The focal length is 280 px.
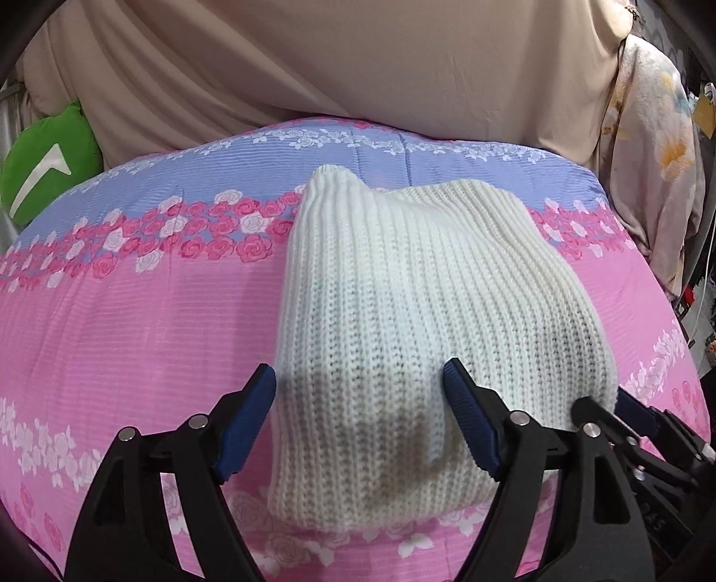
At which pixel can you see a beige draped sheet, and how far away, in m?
(358, 67), 0.352 m

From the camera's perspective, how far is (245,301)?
0.209m

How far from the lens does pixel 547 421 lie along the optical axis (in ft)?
0.365

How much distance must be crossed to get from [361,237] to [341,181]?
77 millimetres

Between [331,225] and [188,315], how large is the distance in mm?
138

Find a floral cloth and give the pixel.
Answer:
[649,179]

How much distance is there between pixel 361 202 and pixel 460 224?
7.7cm

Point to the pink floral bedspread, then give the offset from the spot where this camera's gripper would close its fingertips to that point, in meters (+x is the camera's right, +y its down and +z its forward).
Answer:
[134, 340], offset (-0.183, 0.006, 0.041)

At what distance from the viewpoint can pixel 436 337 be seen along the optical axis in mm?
126

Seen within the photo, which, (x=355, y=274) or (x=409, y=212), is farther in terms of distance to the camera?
(x=409, y=212)

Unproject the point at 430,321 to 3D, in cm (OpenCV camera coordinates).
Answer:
(3.6, 1.4, 13.1)

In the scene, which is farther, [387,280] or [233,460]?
[387,280]

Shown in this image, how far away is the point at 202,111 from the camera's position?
1.332 ft

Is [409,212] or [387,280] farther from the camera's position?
[409,212]

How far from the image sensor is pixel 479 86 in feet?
1.232

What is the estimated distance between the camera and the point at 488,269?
0.159 m

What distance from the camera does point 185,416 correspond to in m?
0.144

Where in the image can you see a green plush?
(49, 157)

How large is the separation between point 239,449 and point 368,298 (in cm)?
8.9

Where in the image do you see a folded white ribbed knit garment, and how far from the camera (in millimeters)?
(403, 323), 127 millimeters

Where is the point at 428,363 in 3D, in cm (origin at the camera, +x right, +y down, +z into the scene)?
(3.1, 3.1, 11.6)

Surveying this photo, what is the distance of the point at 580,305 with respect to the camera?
5.15 inches
